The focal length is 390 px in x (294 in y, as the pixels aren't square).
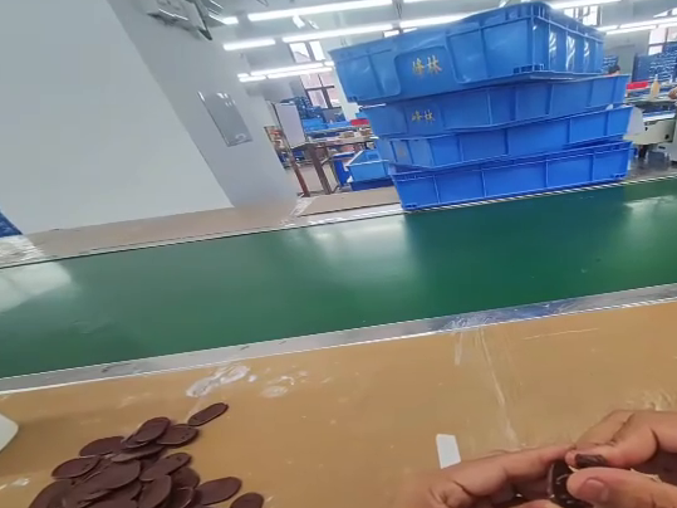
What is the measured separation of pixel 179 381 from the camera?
0.487 meters

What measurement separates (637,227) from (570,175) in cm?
39.3

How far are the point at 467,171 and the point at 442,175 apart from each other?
6.1 centimetres

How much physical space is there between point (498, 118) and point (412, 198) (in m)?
0.316

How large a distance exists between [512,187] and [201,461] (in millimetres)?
936

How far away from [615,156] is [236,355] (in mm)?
1013

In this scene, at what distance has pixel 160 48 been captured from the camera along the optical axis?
148.5cm

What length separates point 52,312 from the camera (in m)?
1.953

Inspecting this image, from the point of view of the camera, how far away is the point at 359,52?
0.831 metres

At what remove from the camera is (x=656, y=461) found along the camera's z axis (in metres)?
0.143

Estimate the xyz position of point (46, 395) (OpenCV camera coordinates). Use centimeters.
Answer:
(-31.5, 21.7, 52.9)

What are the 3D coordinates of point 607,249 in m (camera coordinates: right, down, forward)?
(0.856, -0.034, 1.108)

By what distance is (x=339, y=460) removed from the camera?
0.297 meters

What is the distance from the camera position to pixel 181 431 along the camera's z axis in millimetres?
390

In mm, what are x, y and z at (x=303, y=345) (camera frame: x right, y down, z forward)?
(-39, 144, 484)

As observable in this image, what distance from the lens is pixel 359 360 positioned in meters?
0.420

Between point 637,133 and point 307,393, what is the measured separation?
50.02 inches

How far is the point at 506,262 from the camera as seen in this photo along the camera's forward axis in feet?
3.877
